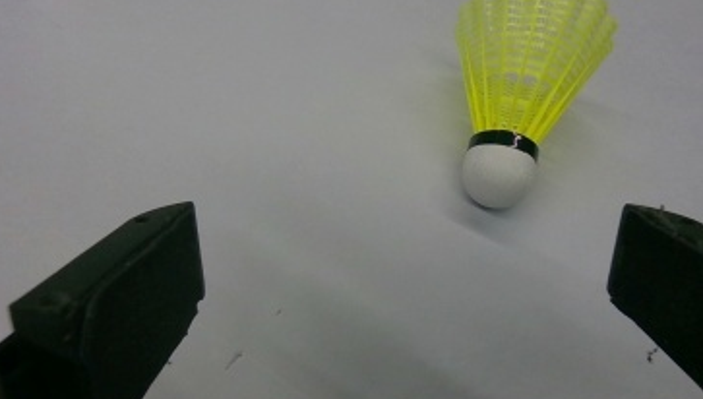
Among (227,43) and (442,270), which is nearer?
(442,270)

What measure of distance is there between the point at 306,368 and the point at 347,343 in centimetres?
1.5

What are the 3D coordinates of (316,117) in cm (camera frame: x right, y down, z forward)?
(-1.6, -3.7, 19.1)

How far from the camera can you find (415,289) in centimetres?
14.6

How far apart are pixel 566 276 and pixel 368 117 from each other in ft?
0.344

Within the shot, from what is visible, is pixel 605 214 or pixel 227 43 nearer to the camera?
pixel 605 214

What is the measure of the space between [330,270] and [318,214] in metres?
0.024

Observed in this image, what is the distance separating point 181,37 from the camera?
0.221 m

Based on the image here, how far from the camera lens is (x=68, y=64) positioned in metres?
0.207

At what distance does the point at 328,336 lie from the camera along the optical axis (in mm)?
137

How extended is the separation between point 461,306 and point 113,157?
14.9cm

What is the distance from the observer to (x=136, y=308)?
6.6 cm

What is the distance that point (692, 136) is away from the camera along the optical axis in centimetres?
19.0

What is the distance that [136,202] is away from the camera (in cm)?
16.4

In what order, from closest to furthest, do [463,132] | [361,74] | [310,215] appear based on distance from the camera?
[310,215], [463,132], [361,74]

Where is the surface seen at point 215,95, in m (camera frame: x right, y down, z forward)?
(-0.063, -0.048, 0.197)

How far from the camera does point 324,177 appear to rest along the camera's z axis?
0.565ft

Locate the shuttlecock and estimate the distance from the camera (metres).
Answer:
[525,84], 0.152 metres
